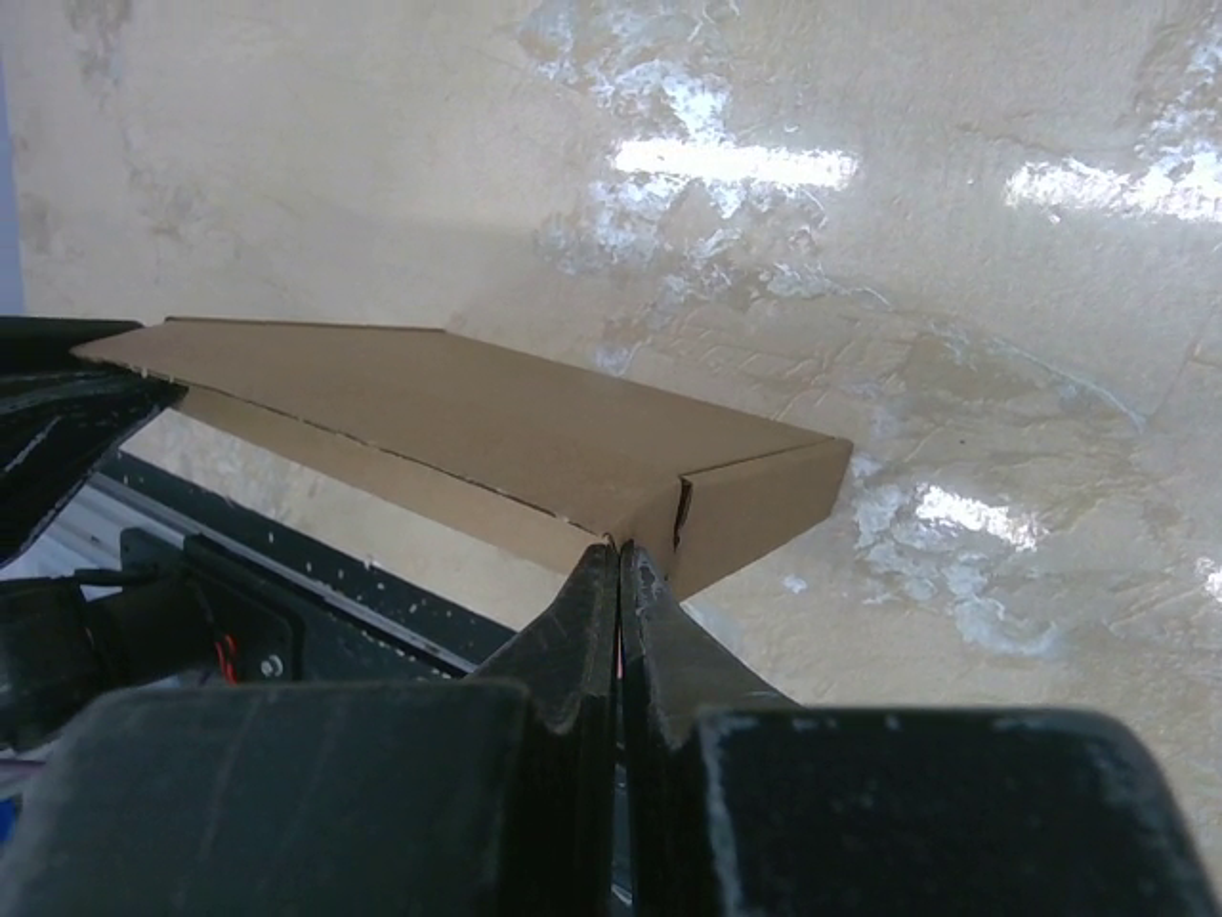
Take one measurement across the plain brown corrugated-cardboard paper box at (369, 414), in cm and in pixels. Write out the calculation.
Actual size ≈ 22.8 cm
Endpoints: (97, 340), (799, 532)
Apparent size = √((799 − 97)² + (532 − 340)²) = 728 px
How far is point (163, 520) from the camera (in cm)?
53.0
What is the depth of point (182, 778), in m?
0.031
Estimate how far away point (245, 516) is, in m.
0.476
